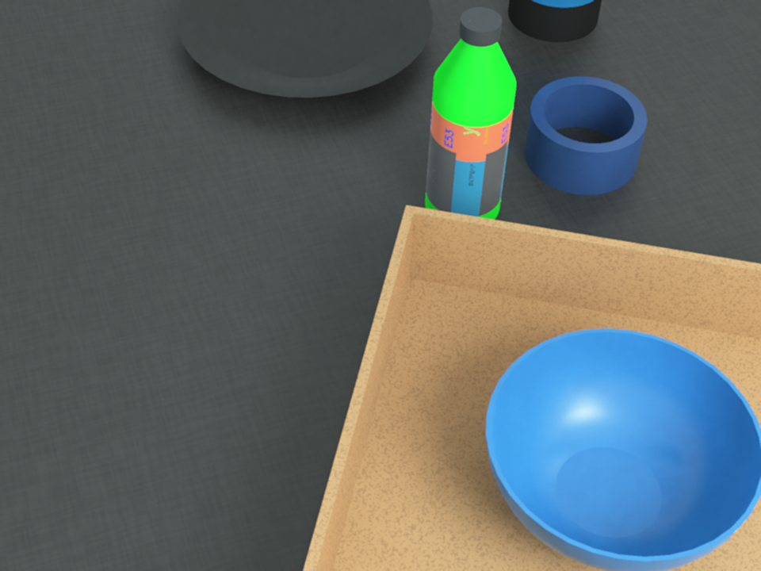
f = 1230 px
<question>How far is the surface at [133, 228] from me, looking through this camera?</question>
<answer>about 99.4 centimeters</answer>
<question>Estimate the camera's range to the surface at [649, 270].</question>
<answer>about 89.9 centimeters</answer>
<question>What is the depth value of the bottle located at [471, 120]?</question>
<answer>about 91.3 centimeters</answer>
<question>is the camera less than 50 centimeters away from the bowl located at [624, 450]
Return a boolean.</question>
<answer>false</answer>
<question>distance from camera to the surface at [636, 204]?</question>
<answer>about 102.6 centimeters</answer>
<question>Along the viewing direction, how far away is the surface at [472, 131]?</question>
<answer>about 92.0 centimeters</answer>
<question>what is distance between the surface at [472, 131] and the bottle located at [471, 120]</question>
<answer>about 1.0 centimeters</answer>
<question>Tell me the distance between the surface at [357, 352] and the bowl located at [624, 450].</question>
<answer>about 20.6 centimeters</answer>
